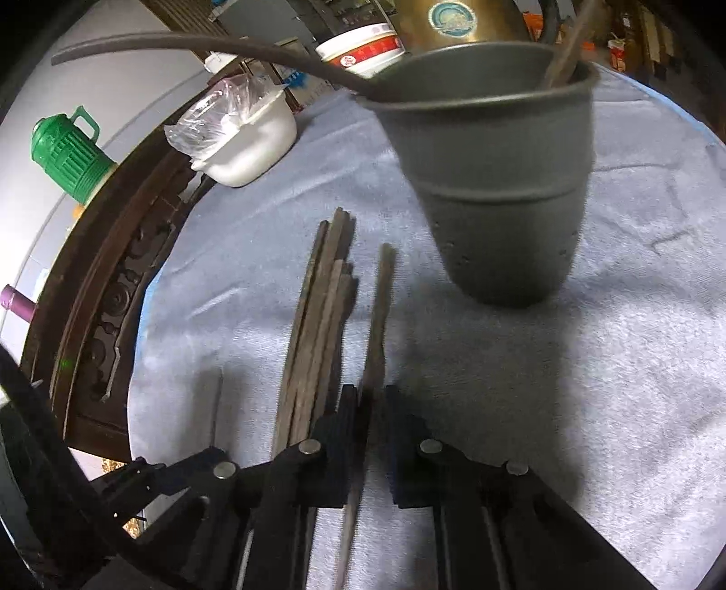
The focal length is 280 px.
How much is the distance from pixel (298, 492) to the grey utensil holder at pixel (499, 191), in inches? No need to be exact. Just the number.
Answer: 4
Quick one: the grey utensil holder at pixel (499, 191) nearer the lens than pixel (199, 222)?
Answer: yes
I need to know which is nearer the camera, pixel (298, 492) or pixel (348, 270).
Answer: pixel (298, 492)
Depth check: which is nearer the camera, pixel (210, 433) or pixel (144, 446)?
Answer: pixel (210, 433)
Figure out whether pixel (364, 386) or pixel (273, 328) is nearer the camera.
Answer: pixel (364, 386)
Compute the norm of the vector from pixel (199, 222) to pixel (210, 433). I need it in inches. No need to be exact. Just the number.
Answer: 14
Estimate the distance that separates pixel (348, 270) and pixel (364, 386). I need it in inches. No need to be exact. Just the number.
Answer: 3
